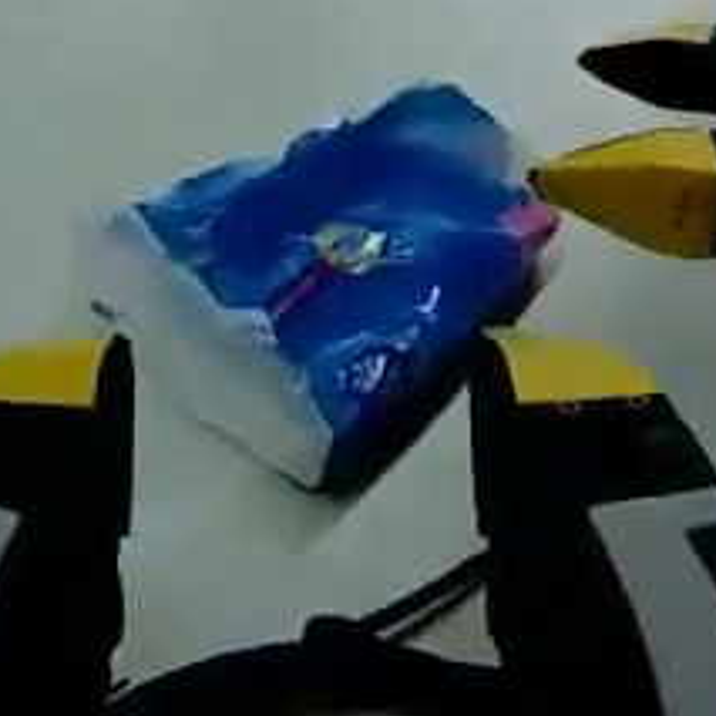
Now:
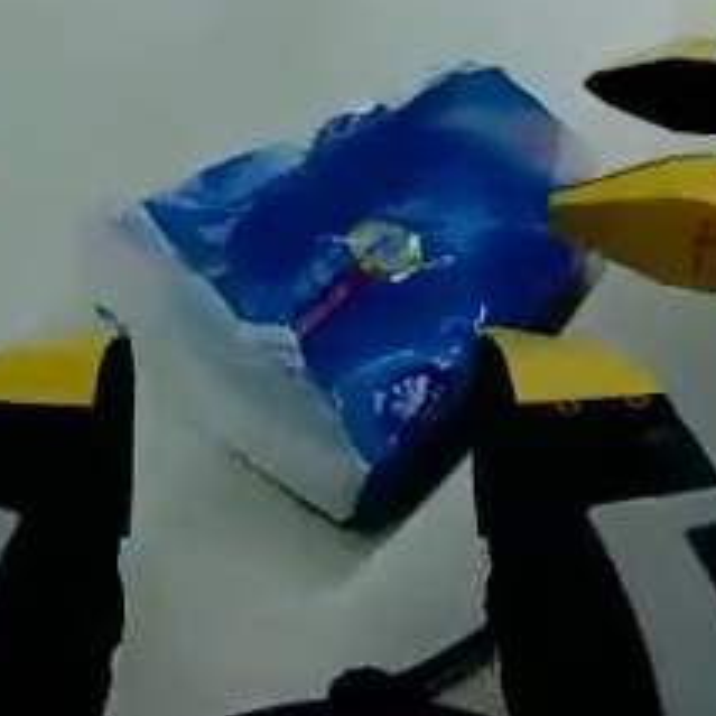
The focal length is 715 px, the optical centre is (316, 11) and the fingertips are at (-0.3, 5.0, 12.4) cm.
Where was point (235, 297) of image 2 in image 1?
[216, 285]
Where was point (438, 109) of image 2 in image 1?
[395, 124]
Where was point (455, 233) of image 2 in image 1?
[412, 232]
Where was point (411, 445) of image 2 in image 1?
[371, 415]
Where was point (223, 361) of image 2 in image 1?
[204, 343]
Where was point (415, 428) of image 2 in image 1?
[374, 400]
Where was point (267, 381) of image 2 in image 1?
[243, 360]
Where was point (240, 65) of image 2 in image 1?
[219, 84]
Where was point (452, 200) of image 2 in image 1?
[408, 203]
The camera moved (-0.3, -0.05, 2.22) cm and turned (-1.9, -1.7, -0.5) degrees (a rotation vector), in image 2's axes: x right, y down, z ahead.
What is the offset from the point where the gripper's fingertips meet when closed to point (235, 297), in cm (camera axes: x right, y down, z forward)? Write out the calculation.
In image 1: (216, 285)
Lens distortion: noticeable, but triangulation still works here
Without the rotation = (216, 285) rotated by (1.9, 1.7, 0.5) degrees = (236, 256)
Disparity in y = 256 - 297 = -41 px
Pixels from centre = 256 - 11 = 245 px
Depth = (focal length × move down - pixels from centre × move ahead) / disparity = (715 × (-0.05) - 245 × 2.22) / (-41) = (-35.75 - 543.9) / (-41) = -579.65 / (-41) = 14.1 cm
Right of the camera ≈ -1.7 cm
Down from the camera ≈ 6.0 cm
Offset = (right, down, depth) - fingertips = (-1.7, 6.0, 14.1) - (-0.3, 5.0, 12.4) = (-1.4, 1.0, 1.7) cm
Between the fingers? no
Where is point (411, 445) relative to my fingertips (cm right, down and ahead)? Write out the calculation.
In image 1: (371, 415)
Lens distortion: too large to triangulate
Estimated depth ≈ 13.1 cm
Right of the camera ≈ 2.0 cm
Down from the camera ≈ 9.3 cm
Offset = (right, down, depth) - fingertips = (2.0, 9.3, 13.1) - (-0.3, 5.0, 12.4) = (2.3, 4.3, 0.7) cm
Between the fingers? no
